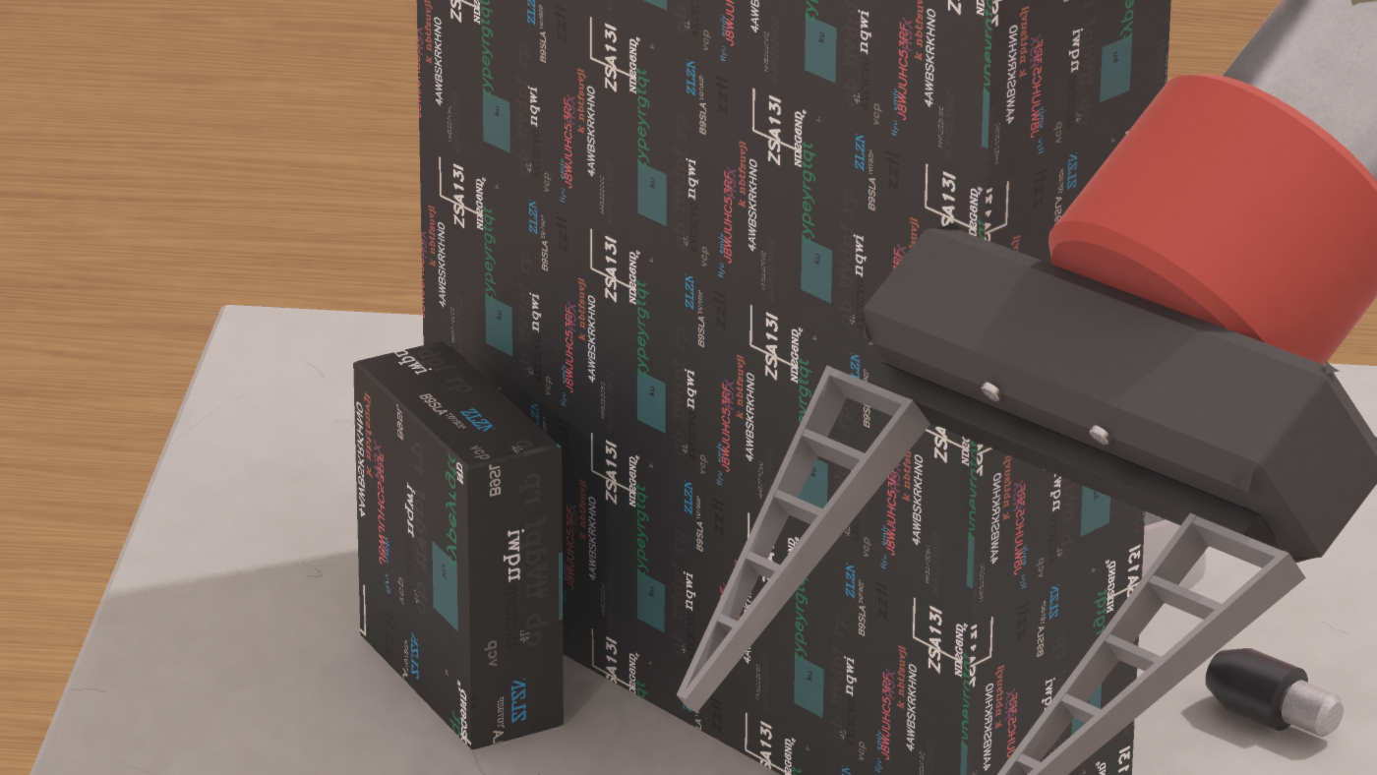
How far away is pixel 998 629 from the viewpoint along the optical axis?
130.6cm

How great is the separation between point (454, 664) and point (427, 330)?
0.318 feet

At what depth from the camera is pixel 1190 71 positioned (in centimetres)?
363.5

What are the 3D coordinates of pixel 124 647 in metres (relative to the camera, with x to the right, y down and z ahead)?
(-0.149, 0.069, 1.428)

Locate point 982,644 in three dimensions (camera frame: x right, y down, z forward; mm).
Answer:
(71, 62, 1303)

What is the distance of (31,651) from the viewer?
2.94m

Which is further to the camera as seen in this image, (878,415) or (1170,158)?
(878,415)

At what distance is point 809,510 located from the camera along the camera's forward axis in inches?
47.40

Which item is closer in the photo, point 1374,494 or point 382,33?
point 1374,494

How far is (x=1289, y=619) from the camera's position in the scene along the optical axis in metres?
1.45

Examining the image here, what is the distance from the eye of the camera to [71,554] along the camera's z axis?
303.9cm

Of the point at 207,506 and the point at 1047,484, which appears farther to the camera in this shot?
the point at 207,506

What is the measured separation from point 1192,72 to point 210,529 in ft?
7.26

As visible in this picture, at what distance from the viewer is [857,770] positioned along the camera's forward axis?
1348 millimetres

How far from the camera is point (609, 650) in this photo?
1.41 m

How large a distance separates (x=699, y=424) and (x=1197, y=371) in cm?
22.4

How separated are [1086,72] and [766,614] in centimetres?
15.5

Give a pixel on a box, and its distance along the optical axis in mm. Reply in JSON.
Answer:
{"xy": [459, 543], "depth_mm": 1358}
